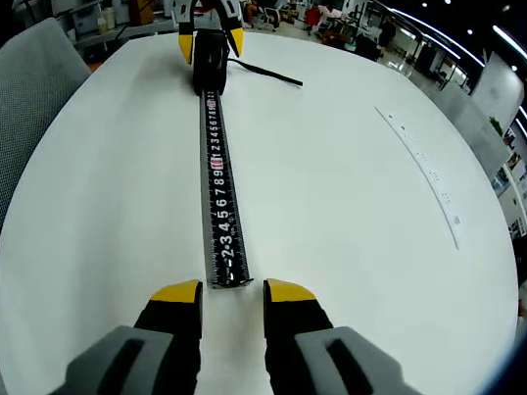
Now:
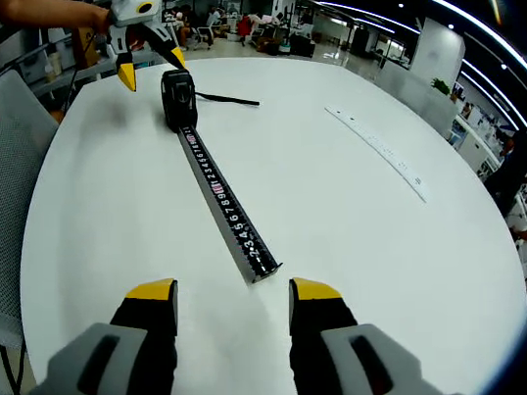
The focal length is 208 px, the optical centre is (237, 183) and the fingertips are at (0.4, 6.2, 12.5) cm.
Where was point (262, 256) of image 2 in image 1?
[235, 260]
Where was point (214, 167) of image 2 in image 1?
[223, 138]
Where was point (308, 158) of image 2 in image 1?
[342, 156]
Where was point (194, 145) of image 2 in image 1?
[211, 111]
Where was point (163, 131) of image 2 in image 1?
[186, 92]
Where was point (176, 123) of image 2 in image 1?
[201, 85]
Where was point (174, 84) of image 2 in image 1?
[205, 42]
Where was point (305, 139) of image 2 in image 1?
[345, 135]
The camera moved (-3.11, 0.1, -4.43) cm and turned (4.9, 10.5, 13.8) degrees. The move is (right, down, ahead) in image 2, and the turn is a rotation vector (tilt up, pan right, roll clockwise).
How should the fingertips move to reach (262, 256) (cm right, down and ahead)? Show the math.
In image 1: (235, 260)
Lens distortion: small
Corrected for the turn = (235, 260) rotated by (-4.9, -10.5, -13.8) degrees = (218, 285)
Parallax in x = 218 − 262 = -44 px
Pixels from centre = 218 − 237 = -19 px
Depth = (focal length × move right − pixels from centre × move ahead) ÷ parallax = (208 × (-3.11) − (-19) × (-4.43)) ÷ (-44) = (-646.88 − 84.17) ÷ (-44) = -731.05 ÷ (-44) = 16.6 cm
Right of the camera ≈ 2.1 cm
Down from the camera ≈ 6.1 cm
Offset = (right, down, depth) − fingertips = (2.1, 6.1, 16.6) − (0.4, 6.2, 12.5) = (1.7, -0.1, 4.1) cm
Is that point where the fingertips would close? no
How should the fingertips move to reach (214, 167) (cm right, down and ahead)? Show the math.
In image 1: (223, 138)
Lens distortion: small
Corrected for the turn = (223, 138) rotated by (-4.9, -10.5, -13.8) degrees = (176, 164)
Parallax in x = 176 − 214 = -38 px
Pixels from centre = 176 − 237 = -61 px
Depth = (focal length × move right − pixels from centre × move ahead) ÷ parallax = (208 × (-3.11) − (-61) × (-4.43)) ÷ (-38) = (-646.88 − 270.23) ÷ (-38) = -917.11 ÷ (-38) = 24.1 cm
Right of the camera ≈ -2.8 cm
Down from the camera ≈ -2.0 cm
Offset = (right, down, depth) − fingertips = (-2.8, -2.0, 24.1) − (0.4, 6.2, 12.5) = (-3.2, -8.2, 11.6) cm
Is that point where the fingertips would close? no
